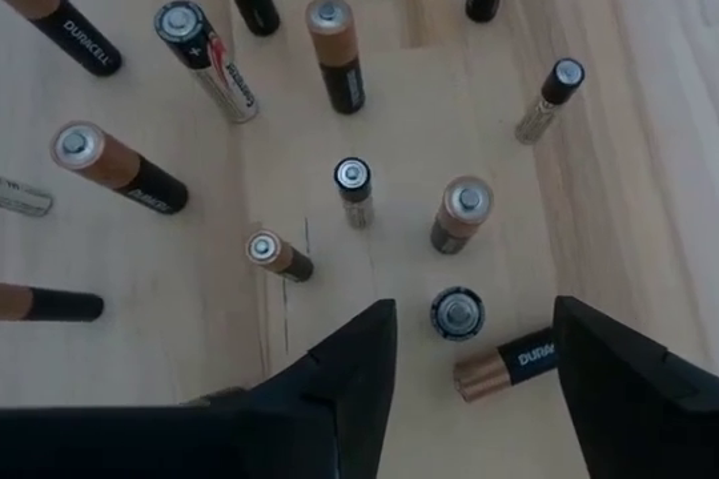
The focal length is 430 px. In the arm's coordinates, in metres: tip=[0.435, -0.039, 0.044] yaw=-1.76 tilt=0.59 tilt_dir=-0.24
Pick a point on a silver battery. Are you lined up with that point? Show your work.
Silver battery: at (20, 198)
Spot straight below the gripper: (467, 316)
Error right in the image ≈ -0.148 m
Error up in the image ≈ 0.041 m
Image right, in the arm's axes = (cos(yaw), sin(yaw)) = (cos(-1.76), sin(-1.76)) = (-0.188, -0.982)
Image up, in the arm's axes = (-sin(yaw), cos(yaw)) = (0.982, -0.188)
Move = error right × image right + error up × image up = -0.148 × (-0.188, -0.982) + 0.041 × (0.982, -0.188) = (0.068, 0.138) m
New position = tip + move = (0.435, -0.039) + (0.068, 0.138) = (0.503, 0.099) m
Distance to move = √(0.068² + 0.138²) = 0.154 m
Lined up (within 0.02 m)? 0.154 ≥ 0.02, so no
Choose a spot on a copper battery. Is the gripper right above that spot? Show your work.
Copper battery: at (272, 253)
Spot straight below the gripper: (467, 316)
Error right in the image ≈ -0.051 m
Error up in the image ≈ 0.017 m
Image right, in the arm's axes = (cos(yaw), sin(yaw)) = (cos(-1.76), sin(-1.76)) = (-0.188, -0.982)
Image up, in the arm's axes = (-sin(yaw), cos(yaw)) = (0.982, -0.188)
Move = error right × image right + error up × image up = -0.051 × (-0.188, -0.982) + 0.017 × (0.982, -0.188) = (0.026, 0.047) m
New position = tip + move = (0.435, -0.039) + (0.026, 0.047) = (0.461, 0.008) m
Distance to move = √(0.026² + 0.047²) = 0.054 m
Lined up (within 0.02 m)? 0.054 ≥ 0.02, so no
